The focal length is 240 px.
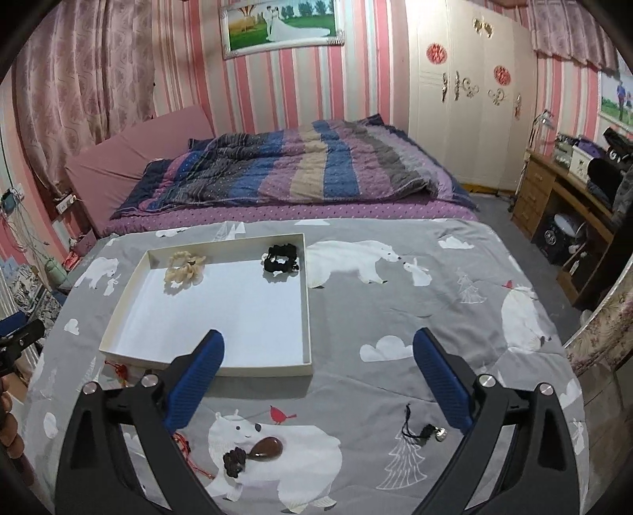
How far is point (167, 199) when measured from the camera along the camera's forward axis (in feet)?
3.959

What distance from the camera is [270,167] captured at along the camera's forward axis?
1367mm

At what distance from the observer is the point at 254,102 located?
2346 millimetres

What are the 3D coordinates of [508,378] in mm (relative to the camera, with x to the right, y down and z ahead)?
(258, 159, 224)

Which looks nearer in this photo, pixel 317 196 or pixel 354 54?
pixel 317 196

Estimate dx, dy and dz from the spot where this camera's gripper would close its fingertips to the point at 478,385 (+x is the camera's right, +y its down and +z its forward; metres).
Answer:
(0.054, 0.007, -0.067)

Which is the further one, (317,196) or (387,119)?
(387,119)

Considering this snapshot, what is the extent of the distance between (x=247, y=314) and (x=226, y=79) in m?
2.994

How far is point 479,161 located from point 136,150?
3275mm

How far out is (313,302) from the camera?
0.353 metres

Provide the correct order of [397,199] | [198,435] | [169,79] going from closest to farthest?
[198,435], [397,199], [169,79]

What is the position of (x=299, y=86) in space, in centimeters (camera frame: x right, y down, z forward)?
(-19.4, -195.2, 222.3)

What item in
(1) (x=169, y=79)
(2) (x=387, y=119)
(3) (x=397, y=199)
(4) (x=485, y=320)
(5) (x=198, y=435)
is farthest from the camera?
(2) (x=387, y=119)

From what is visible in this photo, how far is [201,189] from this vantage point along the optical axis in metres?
1.221

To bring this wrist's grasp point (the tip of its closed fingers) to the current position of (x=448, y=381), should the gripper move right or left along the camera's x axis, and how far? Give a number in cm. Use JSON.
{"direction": "right", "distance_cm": 4.8}

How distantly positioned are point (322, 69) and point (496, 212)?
94.54 inches

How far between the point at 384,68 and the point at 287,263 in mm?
2796

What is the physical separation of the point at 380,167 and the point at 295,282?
109.5 cm

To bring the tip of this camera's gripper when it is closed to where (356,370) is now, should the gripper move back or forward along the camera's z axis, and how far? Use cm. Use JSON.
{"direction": "forward", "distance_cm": 14.1}

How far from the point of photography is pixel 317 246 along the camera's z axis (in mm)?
445

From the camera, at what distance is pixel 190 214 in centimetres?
114.1

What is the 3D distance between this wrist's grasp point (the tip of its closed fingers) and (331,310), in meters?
0.215

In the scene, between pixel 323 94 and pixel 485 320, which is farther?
pixel 323 94

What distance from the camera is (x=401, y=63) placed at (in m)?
1.706

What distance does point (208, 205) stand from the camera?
1.158 m

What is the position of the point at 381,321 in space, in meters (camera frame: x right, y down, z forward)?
(0.089, 0.083, 0.320)

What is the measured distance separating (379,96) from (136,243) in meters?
2.792
